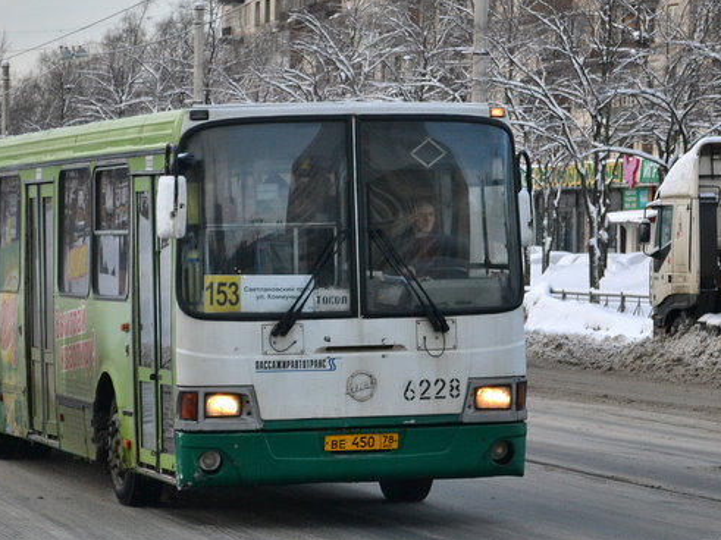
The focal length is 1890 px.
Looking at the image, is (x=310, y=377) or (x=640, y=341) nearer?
(x=310, y=377)

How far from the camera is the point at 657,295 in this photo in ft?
103

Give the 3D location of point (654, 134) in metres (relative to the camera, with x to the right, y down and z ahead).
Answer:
(8.48, -3.92, 54.68)

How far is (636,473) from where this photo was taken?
14.4 metres

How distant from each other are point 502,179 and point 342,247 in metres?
1.13

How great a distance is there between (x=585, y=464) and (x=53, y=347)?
434cm

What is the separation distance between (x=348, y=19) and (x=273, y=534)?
54922 mm

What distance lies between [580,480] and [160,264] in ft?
13.3

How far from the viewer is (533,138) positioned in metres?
55.0

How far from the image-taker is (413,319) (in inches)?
447

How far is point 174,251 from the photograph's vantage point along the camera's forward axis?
37.1 ft

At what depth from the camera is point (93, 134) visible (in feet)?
43.3

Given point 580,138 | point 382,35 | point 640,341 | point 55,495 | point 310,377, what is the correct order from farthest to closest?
point 382,35
point 580,138
point 640,341
point 55,495
point 310,377

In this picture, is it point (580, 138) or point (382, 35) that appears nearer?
point (580, 138)

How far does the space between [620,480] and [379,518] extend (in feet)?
8.84

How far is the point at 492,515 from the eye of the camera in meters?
12.0

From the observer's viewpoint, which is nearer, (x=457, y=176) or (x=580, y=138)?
(x=457, y=176)

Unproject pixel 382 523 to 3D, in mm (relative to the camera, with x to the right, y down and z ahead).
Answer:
(136, 1569, 11673)

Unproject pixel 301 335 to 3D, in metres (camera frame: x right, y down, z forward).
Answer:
(-0.35, 0.39, 11.16)

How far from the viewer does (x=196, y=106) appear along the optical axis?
37.8 ft

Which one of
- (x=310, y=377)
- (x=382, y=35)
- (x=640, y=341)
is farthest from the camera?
(x=382, y=35)

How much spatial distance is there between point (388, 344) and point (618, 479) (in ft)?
11.2

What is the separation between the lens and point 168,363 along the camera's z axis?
11.4 m
